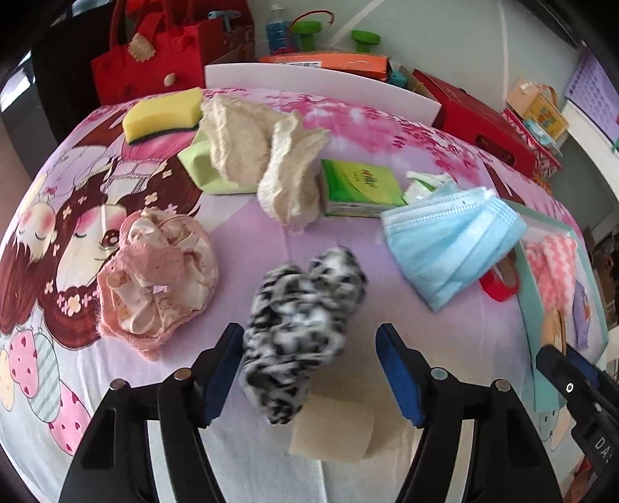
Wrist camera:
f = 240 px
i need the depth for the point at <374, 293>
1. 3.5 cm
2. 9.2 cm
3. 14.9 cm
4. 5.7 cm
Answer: 3. 14.9 cm
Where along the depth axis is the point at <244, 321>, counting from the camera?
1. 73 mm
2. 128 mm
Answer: 2. 128 mm
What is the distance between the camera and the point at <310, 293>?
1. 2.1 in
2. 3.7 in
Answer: 2. 3.7 in
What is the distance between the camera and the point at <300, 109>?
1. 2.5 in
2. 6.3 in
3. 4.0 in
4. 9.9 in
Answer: 4. 9.9 in
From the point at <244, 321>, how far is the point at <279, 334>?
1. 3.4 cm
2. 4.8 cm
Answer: 2. 4.8 cm
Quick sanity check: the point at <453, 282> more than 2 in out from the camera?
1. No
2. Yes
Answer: 2. Yes
